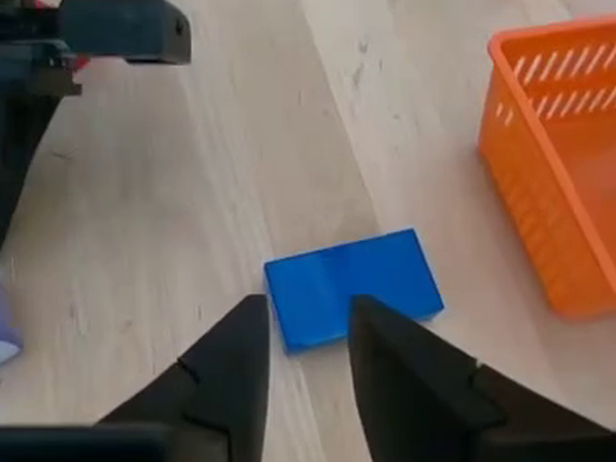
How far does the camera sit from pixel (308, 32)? I'd say 11 in.
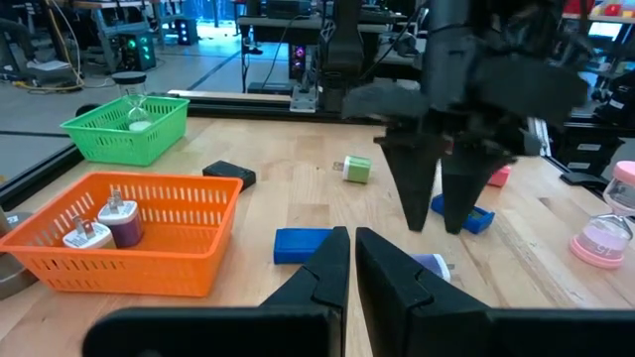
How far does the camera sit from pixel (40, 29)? I'd say 138 in.
